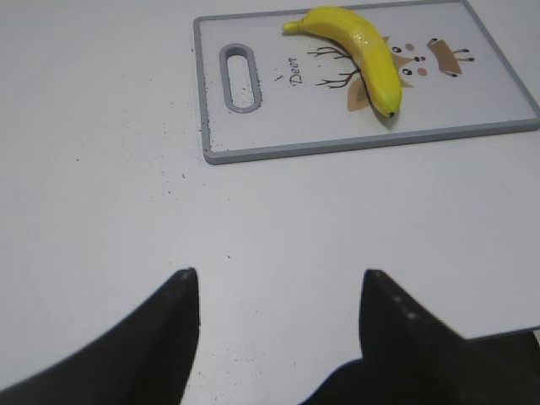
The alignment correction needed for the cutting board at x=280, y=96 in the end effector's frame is 0.2 inches to the right and 0.4 inches up.
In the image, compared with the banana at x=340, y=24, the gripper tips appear lower.
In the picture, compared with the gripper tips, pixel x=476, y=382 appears lower.
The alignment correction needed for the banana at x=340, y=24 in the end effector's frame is 2.9 inches to the right and 3.3 inches up.
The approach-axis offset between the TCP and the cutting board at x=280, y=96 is 14.2 inches.
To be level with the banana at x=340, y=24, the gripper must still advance 16.1 inches.
